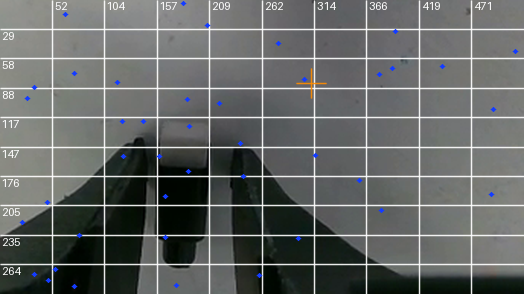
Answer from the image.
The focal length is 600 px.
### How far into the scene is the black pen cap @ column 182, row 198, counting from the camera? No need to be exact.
about 6 inches

